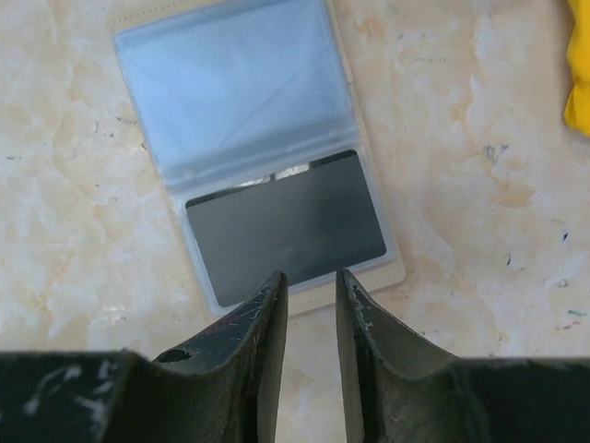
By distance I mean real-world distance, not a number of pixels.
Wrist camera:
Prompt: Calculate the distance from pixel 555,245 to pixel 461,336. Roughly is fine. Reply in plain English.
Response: Pixel 461,336 lies at a distance from pixel 555,245 of about 7 centimeters.

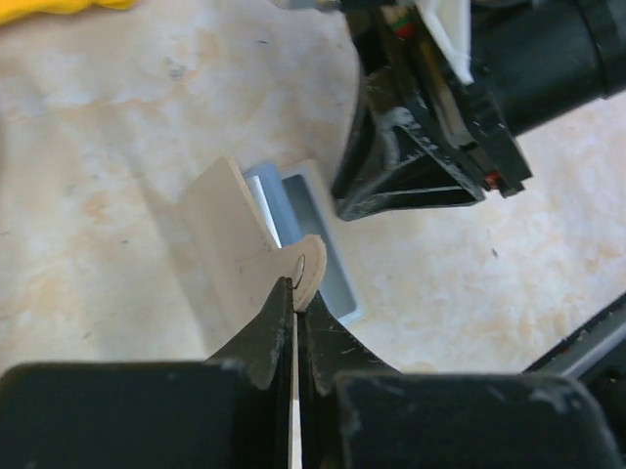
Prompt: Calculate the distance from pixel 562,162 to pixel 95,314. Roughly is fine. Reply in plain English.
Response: Pixel 95,314 lies at a distance from pixel 562,162 of about 36 centimeters.

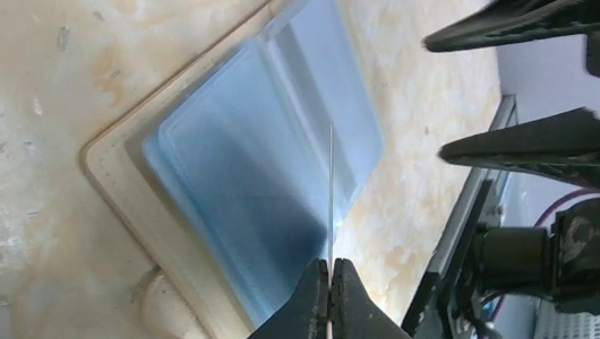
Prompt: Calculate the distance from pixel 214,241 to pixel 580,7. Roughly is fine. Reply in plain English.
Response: Pixel 580,7 lies at a distance from pixel 214,241 of about 15 centimeters.

